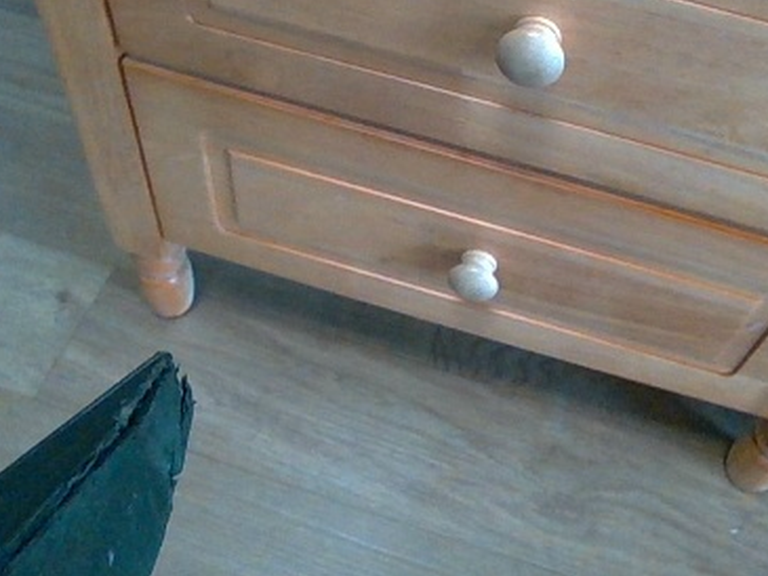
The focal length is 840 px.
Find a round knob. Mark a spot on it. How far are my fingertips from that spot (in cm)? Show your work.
Where the fingertips would meet: at (509, 375), depth: about 10.0 cm
Round knob: at (533, 45), depth: about 29.8 cm
Forward = object depth - fingertip depth = 29.8 - 10.0 = 19.8 cm
Right of the fingertips: about 2.4 cm
Down from the fingertips: about -7.3 cm
Straight-line distance = sqrt(forward^2 + right^2 + down^2) = sqrt(19.8^2 + 2.4^2 + (-7.3)^2) = 21.2 cm
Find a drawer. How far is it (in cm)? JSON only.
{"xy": [644, 293], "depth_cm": 41.4}
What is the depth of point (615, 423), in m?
0.58
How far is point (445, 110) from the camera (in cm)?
35.6
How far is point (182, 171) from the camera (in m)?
0.43
